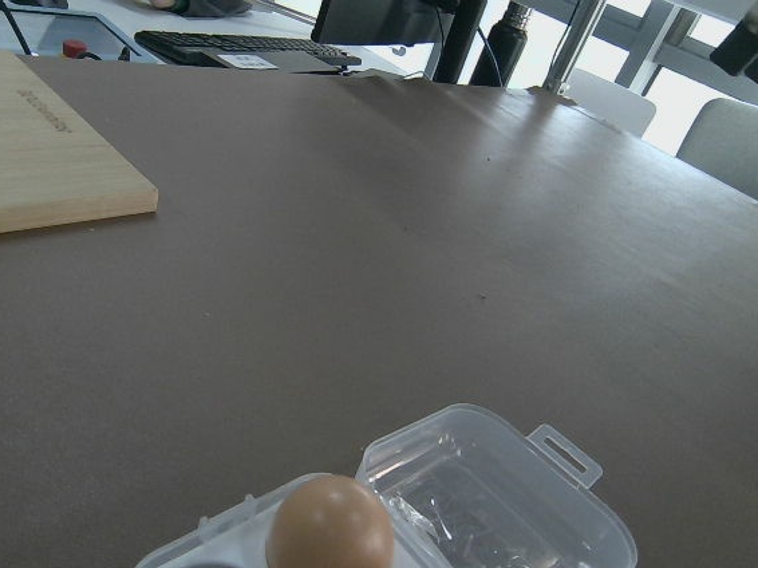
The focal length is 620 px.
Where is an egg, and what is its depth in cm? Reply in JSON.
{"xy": [331, 536], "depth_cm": 19.4}
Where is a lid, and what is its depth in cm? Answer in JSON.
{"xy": [497, 505], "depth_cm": 29.3}
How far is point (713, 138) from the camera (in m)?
1.94
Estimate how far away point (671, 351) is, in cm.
47.8
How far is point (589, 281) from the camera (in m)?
0.54
